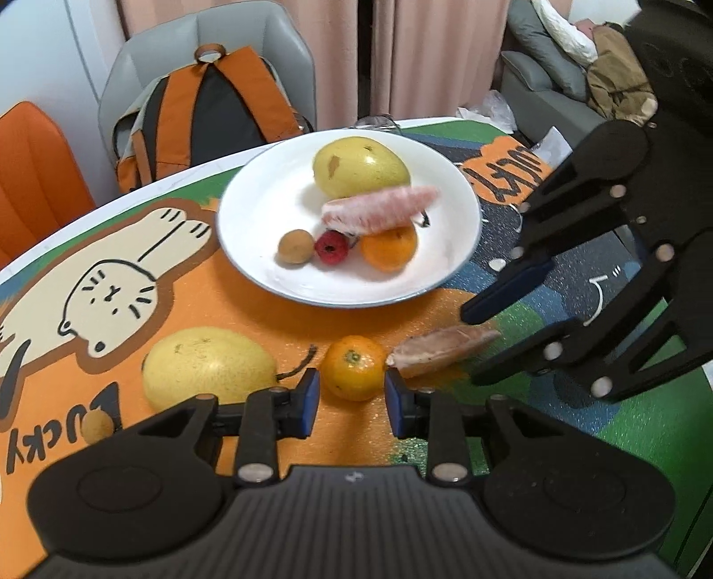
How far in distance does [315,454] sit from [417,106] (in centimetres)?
181.6

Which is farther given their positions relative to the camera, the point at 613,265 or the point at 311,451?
the point at 613,265

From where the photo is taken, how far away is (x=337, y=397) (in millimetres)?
206

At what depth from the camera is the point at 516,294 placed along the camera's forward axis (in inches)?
6.21

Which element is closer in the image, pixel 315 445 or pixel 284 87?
pixel 315 445

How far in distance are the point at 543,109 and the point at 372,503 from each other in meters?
1.915

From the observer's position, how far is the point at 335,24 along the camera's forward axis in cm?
104.7

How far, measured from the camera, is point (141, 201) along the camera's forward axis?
0.318 m

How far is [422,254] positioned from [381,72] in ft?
4.801

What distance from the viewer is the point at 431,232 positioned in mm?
269

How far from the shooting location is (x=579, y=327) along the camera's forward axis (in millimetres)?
112

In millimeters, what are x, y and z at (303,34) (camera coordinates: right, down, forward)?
(-204, -1087, 1039)

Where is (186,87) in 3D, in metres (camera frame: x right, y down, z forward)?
(-0.311, -0.393, 0.470)

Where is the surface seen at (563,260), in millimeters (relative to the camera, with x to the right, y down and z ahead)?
(202, -36, 270)

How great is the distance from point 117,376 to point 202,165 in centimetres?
26.3

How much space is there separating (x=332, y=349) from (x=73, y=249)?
33.7cm

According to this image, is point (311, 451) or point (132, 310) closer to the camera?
point (311, 451)

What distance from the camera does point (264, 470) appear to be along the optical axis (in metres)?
0.061

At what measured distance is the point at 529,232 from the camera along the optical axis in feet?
0.493

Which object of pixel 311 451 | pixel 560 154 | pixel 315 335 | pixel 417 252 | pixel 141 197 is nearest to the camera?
pixel 311 451

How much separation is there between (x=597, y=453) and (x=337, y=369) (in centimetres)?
14.6

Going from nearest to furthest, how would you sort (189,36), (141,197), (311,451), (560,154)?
(311,451)
(141,197)
(189,36)
(560,154)

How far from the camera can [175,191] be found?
0.322 m
